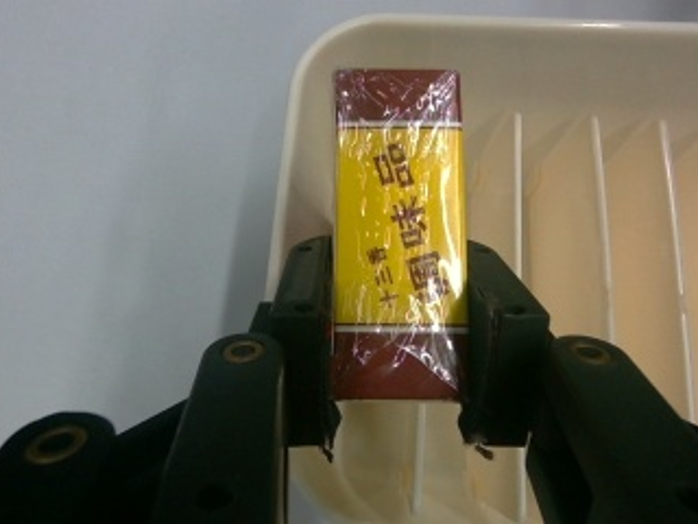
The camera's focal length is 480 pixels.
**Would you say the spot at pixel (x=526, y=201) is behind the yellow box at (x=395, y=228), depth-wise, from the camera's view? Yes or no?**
Yes.

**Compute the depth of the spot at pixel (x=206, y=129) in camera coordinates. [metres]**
Approximately 0.234 metres.

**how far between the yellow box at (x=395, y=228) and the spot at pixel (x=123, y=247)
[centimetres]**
Approximately 18.4 centimetres.

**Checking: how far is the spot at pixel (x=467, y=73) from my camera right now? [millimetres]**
Approximately 147 millimetres.

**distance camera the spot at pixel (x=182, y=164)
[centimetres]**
Approximately 23.0 centimetres.

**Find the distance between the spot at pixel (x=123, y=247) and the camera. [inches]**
Approximately 8.7 inches.

